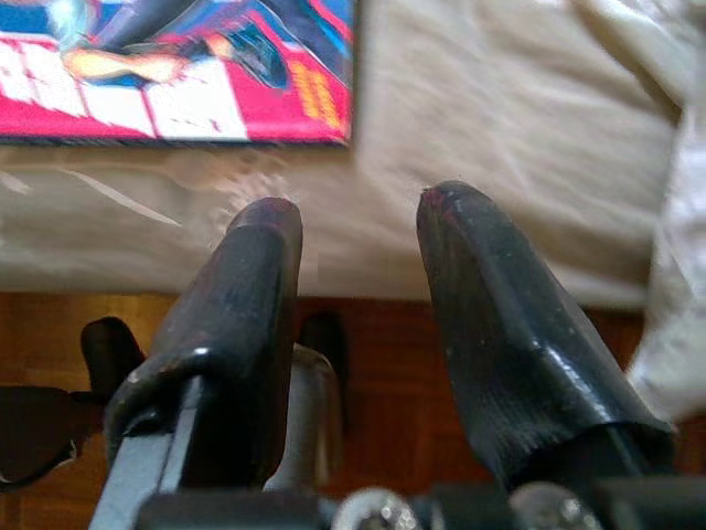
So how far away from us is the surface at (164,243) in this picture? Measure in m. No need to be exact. The depth is 0.26 m.
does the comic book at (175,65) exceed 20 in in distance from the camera No.
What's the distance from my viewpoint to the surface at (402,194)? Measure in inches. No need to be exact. 9 in, roughly.
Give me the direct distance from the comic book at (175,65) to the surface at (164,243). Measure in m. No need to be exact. Around 0.10 m.
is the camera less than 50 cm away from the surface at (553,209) Yes.
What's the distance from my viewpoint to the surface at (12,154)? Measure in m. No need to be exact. Close to 0.25 m.
